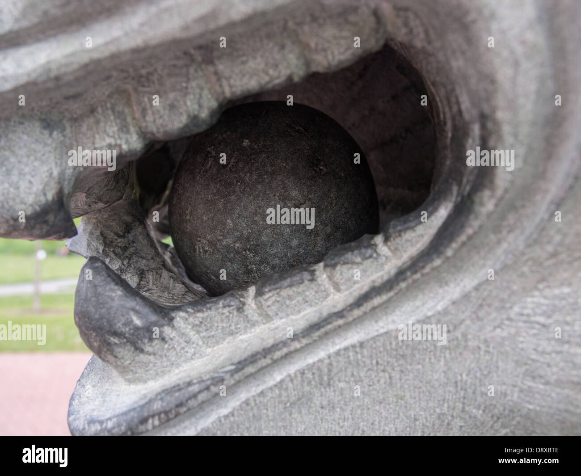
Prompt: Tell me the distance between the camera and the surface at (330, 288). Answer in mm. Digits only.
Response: 466

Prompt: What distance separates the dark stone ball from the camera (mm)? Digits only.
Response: 544

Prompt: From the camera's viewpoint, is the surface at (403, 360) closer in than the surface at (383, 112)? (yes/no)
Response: yes

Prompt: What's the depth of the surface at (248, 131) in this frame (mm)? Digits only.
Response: 557

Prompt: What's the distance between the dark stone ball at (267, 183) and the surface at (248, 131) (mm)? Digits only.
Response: 40

